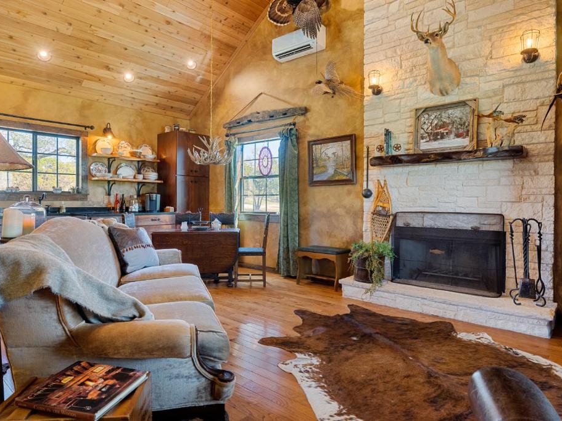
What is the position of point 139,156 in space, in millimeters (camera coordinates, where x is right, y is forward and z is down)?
(-2343, 5854, -889)

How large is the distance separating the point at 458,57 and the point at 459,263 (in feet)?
6.87

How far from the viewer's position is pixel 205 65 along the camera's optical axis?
578 centimetres

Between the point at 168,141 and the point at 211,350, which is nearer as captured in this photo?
the point at 211,350

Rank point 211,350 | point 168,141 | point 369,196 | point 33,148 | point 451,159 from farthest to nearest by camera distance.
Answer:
point 168,141
point 33,148
point 369,196
point 451,159
point 211,350

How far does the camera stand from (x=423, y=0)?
377 cm

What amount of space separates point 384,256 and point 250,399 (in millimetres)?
2406

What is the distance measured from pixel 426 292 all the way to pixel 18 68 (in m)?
5.67

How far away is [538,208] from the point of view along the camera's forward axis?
10.3 ft

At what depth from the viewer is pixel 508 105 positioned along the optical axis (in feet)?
10.8

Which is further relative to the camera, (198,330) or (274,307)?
(274,307)

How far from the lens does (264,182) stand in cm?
566

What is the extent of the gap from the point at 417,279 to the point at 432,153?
1374 mm

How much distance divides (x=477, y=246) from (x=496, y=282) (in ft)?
1.22

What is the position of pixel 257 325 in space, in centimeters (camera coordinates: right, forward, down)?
(-20, 303, 99)

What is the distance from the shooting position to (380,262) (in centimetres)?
383

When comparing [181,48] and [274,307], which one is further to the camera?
[181,48]

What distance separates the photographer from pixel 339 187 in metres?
4.65

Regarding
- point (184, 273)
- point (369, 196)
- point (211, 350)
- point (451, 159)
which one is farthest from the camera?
point (369, 196)

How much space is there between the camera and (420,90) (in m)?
3.81

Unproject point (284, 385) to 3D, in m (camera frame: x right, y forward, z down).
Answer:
(0.02, 2.05, 1.02)

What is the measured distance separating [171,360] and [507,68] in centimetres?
371

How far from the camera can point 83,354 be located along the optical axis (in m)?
1.28
